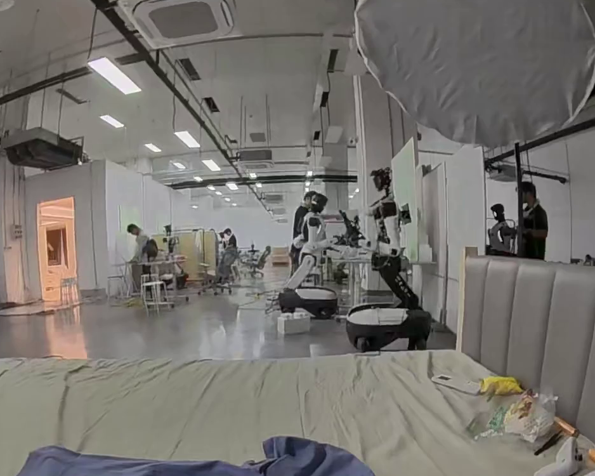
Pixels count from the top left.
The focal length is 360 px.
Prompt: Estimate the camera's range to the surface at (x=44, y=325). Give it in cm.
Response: Roughly 441 centimeters from the viewpoint.

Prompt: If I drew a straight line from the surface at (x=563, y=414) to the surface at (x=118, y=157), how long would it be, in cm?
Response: Approximately 869 centimeters.

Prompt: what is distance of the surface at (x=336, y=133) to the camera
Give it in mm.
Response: 7761 millimeters.

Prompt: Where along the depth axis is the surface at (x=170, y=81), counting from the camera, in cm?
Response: It's about 539 centimeters away.

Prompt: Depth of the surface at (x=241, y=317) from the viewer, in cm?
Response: Around 468 centimeters.

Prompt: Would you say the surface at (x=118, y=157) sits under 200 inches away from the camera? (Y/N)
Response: N

